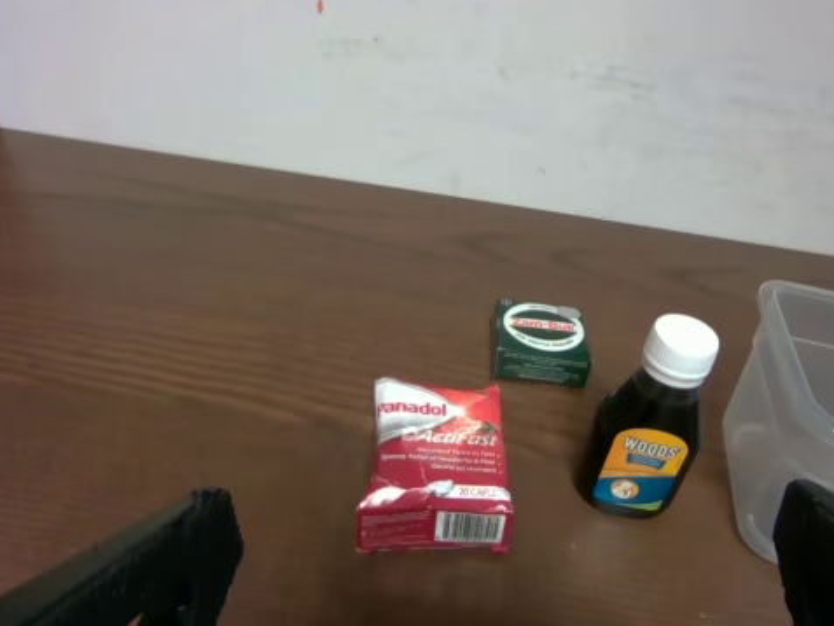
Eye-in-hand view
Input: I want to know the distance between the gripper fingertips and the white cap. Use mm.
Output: 166
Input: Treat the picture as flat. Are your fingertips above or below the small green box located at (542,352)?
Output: below
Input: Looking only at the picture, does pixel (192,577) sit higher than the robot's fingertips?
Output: no
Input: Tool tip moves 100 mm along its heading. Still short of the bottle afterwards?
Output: yes
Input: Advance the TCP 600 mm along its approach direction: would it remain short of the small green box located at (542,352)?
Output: no
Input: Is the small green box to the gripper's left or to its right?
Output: right
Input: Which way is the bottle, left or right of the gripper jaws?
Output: right
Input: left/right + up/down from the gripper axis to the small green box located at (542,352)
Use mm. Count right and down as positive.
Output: [31, 113]
